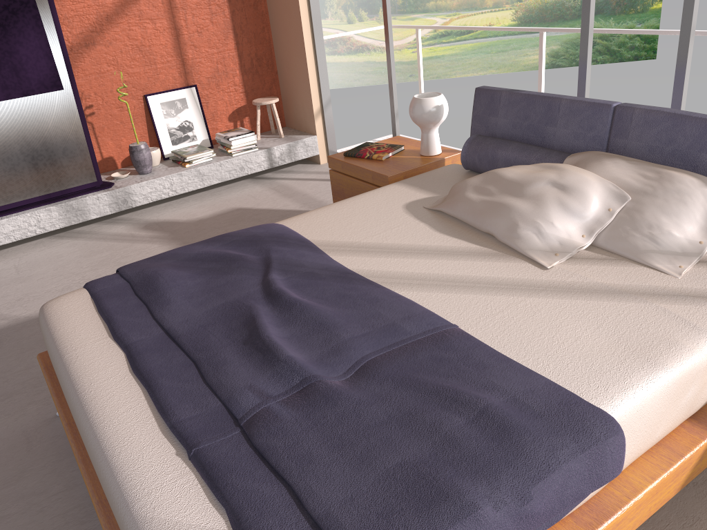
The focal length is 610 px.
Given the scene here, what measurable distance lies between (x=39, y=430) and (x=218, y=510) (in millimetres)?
1602

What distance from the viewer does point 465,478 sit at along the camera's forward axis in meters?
1.32

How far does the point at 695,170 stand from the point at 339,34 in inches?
144

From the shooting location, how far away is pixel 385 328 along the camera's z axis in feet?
6.24

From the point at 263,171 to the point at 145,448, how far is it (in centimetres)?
427

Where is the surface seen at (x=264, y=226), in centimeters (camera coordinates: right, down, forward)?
(-41, -17, 278)

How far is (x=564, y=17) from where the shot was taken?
798 inches

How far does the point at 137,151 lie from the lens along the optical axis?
15.8 ft

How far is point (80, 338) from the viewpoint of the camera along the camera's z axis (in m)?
2.10

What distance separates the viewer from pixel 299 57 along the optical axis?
5.30m

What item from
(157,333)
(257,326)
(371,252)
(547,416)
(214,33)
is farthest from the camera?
(214,33)

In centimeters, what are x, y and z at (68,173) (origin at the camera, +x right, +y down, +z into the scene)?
(-210, -68, 452)

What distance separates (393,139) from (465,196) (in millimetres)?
1477

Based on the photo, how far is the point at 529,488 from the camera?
4.33ft

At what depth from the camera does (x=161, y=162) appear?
5.22 metres

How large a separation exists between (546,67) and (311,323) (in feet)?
70.2

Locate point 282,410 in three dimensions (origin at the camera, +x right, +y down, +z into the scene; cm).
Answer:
(-18, 38, 158)

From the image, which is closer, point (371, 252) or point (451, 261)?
point (451, 261)

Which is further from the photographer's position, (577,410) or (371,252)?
(371,252)

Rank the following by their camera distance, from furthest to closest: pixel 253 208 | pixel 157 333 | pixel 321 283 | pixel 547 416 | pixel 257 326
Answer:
pixel 253 208 → pixel 321 283 → pixel 157 333 → pixel 257 326 → pixel 547 416

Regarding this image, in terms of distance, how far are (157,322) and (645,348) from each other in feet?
5.07

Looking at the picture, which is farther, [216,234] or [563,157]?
[216,234]

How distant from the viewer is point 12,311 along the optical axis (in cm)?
360
